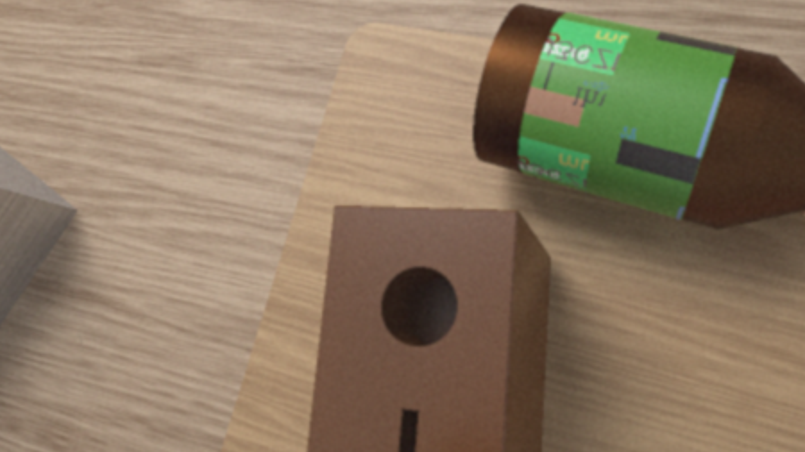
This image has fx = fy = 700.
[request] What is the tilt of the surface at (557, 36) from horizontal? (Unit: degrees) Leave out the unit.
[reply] 22
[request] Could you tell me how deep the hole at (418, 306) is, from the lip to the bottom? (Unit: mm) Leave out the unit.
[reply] 24
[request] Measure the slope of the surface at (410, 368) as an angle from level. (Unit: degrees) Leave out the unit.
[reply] 0
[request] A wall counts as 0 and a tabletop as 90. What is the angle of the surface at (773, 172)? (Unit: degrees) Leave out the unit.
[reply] 46
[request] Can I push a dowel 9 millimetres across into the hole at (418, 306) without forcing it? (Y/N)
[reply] Y.
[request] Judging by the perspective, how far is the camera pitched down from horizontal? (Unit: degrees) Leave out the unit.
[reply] 69
